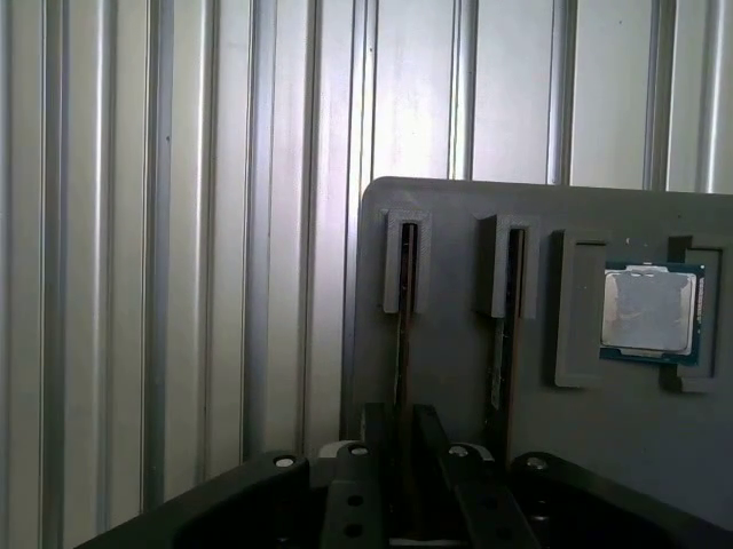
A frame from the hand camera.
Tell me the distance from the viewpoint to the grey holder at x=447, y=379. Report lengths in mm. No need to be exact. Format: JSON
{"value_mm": 172}
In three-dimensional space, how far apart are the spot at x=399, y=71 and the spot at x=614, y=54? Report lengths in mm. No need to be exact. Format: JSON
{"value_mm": 85}
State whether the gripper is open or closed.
Slightly open
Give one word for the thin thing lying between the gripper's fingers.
Card
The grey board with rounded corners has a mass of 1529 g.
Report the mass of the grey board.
1529 g
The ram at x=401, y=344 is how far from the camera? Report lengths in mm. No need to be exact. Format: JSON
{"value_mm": 169}
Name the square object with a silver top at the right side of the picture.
A processor chip
